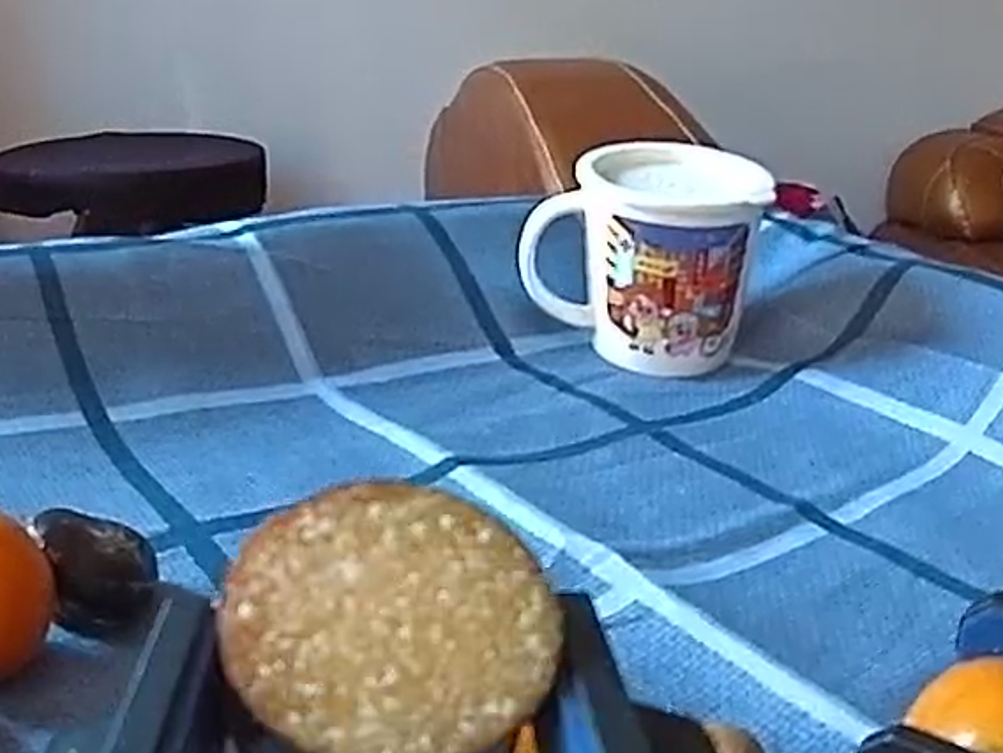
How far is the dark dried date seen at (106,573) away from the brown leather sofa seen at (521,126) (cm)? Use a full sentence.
The dark dried date seen at (106,573) and the brown leather sofa seen at (521,126) are 131.6 cm apart.
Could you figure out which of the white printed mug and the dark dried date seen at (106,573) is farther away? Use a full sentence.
Comparing the dark dried date seen at (106,573) and the white printed mug, the more distant object is the white printed mug.
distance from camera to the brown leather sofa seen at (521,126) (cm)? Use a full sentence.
The brown leather sofa seen at (521,126) lies at roughly 152.0 cm from the camera.
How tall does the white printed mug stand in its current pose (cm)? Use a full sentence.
The white printed mug rises 9.1 cm from the tabletop.
